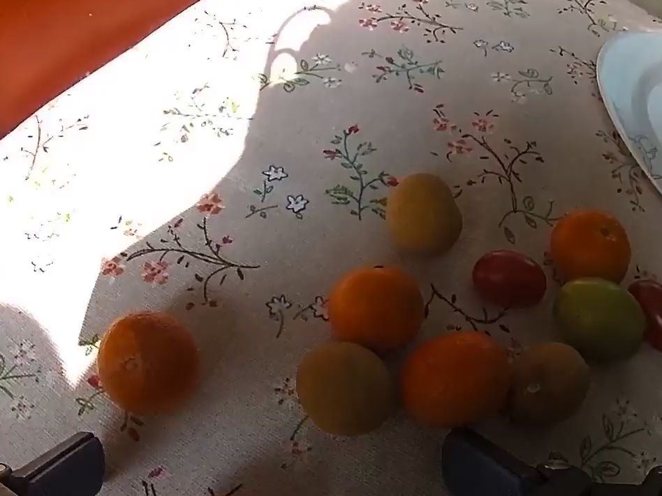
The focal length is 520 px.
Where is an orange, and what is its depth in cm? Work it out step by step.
Location: (147, 365)
Endpoints: (148, 312), (148, 414)
Apparent size = 414 - 312 = 102 px
Real size ≈ 3.0 cm
Depth = focal length * real size / apparent size = 520 * 3.0 / 102 = 15.3 cm
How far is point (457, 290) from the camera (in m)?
0.18
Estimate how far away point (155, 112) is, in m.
0.23
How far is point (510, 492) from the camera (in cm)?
9.6
